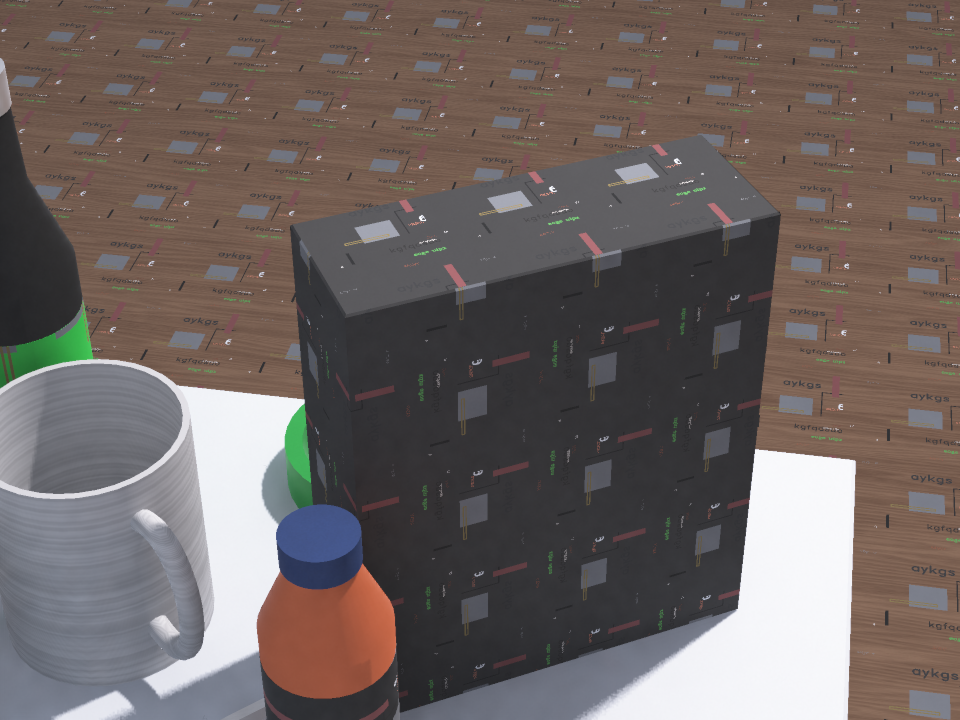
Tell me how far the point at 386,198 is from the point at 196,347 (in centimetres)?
42.9

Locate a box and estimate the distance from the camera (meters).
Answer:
(541,404), 0.693 meters

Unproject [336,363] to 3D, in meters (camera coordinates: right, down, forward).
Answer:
(-0.052, 0.001, 0.663)

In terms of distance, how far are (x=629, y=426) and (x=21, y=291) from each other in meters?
0.261

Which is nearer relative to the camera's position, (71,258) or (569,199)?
(569,199)

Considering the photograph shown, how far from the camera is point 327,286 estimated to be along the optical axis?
64.9 centimetres

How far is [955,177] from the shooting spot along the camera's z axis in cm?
270.0

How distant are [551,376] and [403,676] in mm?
151

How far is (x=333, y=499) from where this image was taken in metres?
0.723

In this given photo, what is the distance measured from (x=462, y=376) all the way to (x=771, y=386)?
1676 mm

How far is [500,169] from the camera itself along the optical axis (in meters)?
2.727

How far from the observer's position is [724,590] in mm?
799

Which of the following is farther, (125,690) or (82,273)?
(82,273)

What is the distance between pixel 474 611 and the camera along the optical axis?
745mm

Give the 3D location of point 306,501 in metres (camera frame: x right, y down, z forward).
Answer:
(-0.081, 0.066, 0.855)

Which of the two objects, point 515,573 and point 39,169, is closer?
point 515,573

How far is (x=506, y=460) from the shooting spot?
703mm

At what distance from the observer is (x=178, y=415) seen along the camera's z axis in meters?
0.772
